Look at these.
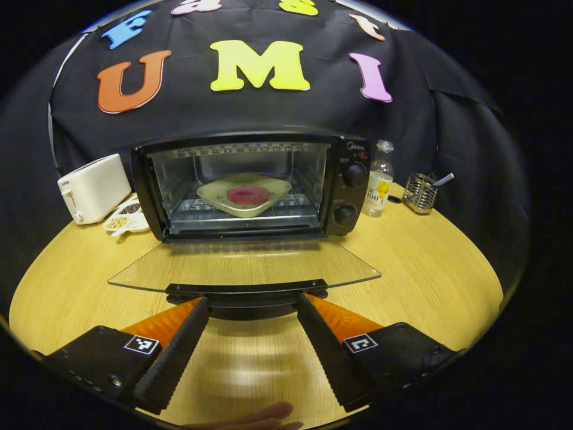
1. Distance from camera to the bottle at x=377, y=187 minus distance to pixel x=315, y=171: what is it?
Around 8.1 cm
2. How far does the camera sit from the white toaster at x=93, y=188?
Around 28.8 cm
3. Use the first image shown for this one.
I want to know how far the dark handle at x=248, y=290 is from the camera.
Around 14.6 cm
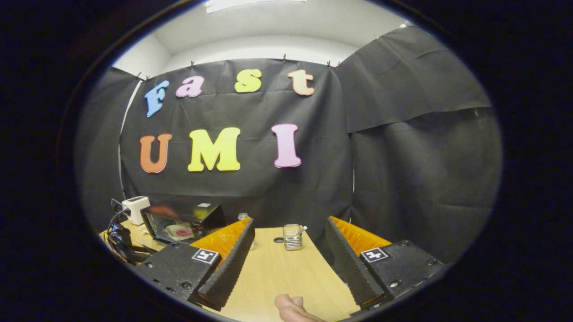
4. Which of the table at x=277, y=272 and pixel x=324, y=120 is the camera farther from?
Pixel x=324, y=120
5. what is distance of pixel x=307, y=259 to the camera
Around 43.1 cm
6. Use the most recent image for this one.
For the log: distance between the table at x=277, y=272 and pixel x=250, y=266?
Around 10.1 cm
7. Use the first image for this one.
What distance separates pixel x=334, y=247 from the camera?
Around 33.2 cm
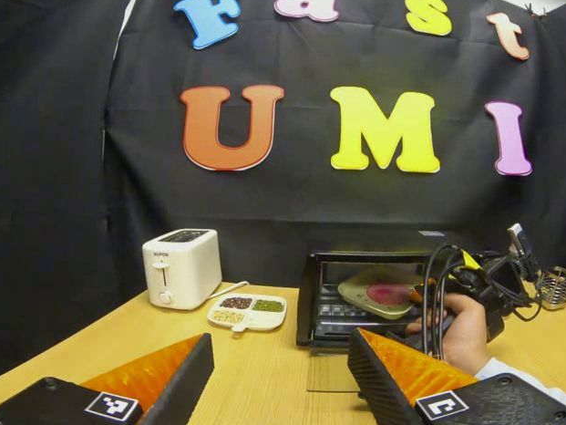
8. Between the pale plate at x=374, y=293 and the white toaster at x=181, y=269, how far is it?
Around 39.7 cm
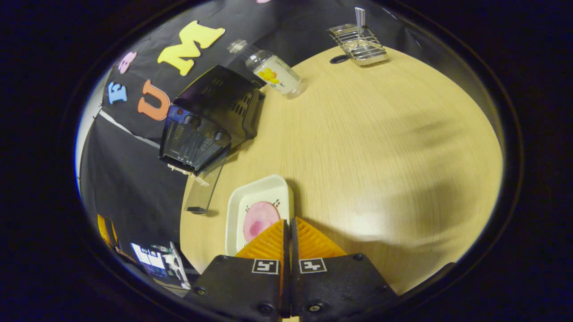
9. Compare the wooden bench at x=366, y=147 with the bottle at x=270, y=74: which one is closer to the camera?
The wooden bench
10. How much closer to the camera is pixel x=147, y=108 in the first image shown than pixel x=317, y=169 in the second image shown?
50.0 cm
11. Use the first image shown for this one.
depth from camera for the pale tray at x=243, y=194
Around 35.1 cm
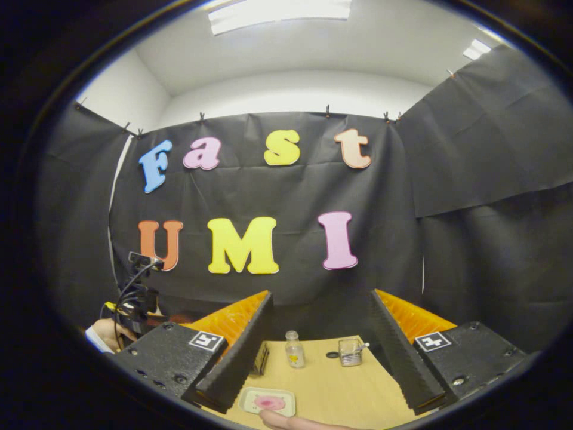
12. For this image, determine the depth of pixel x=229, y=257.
Around 88.5 cm
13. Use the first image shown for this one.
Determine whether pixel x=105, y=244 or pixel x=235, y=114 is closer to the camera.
Pixel x=105, y=244
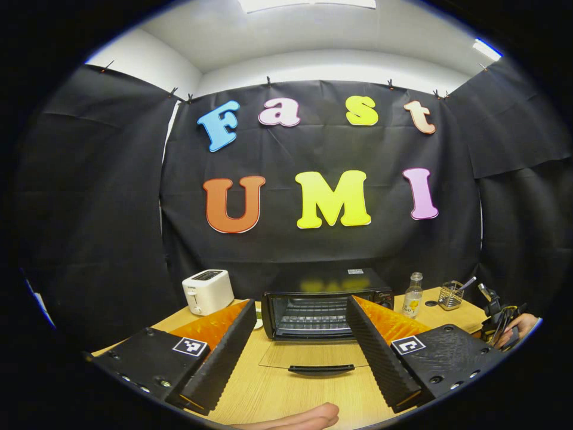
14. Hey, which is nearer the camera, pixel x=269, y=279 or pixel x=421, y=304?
Pixel x=421, y=304
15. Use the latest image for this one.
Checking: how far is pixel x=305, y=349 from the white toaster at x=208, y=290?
Around 39.5 cm
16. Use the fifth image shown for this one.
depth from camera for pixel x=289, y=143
Around 100.4 cm
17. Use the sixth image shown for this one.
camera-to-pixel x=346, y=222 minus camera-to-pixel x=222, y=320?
Around 72.7 cm
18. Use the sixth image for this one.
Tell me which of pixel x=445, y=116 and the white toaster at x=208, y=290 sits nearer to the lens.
The white toaster at x=208, y=290
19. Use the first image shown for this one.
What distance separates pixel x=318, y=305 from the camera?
Around 12.7 cm
